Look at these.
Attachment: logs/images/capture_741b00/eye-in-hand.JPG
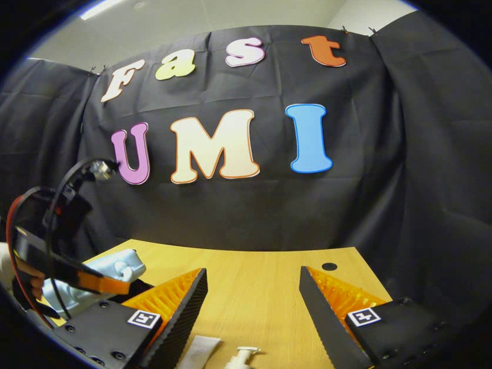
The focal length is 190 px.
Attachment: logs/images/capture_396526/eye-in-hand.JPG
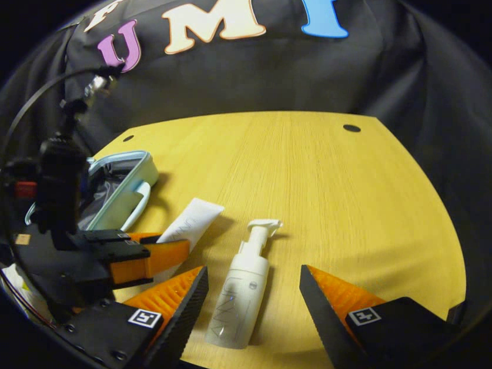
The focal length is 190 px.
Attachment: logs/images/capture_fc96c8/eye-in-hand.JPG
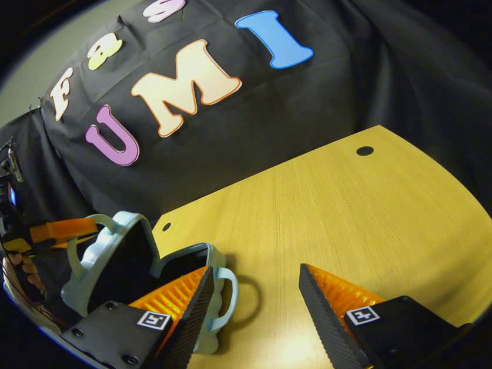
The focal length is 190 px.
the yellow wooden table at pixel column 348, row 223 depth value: 34.0 cm
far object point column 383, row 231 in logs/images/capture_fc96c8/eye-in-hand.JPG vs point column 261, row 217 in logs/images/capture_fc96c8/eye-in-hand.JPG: point column 261, row 217 in logs/images/capture_fc96c8/eye-in-hand.JPG
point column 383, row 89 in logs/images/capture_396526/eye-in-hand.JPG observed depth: 45.2 cm
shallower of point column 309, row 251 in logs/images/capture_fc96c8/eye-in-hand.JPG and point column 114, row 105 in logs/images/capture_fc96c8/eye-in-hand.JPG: point column 309, row 251 in logs/images/capture_fc96c8/eye-in-hand.JPG
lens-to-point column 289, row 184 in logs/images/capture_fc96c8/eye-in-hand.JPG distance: 56.4 cm
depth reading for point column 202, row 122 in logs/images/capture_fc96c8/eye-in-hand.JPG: 61.6 cm
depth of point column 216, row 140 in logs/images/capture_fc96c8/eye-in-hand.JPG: 65.5 cm
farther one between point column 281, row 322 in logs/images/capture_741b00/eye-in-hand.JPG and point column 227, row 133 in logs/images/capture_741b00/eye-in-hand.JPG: point column 227, row 133 in logs/images/capture_741b00/eye-in-hand.JPG
